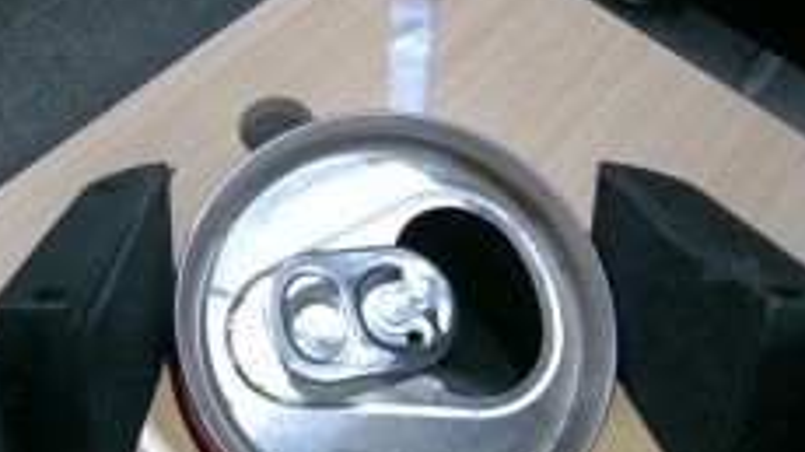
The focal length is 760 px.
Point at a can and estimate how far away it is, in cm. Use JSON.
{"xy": [393, 352], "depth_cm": 8.7}
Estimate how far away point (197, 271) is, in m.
0.091
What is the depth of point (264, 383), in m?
0.087
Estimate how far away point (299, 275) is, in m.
0.089
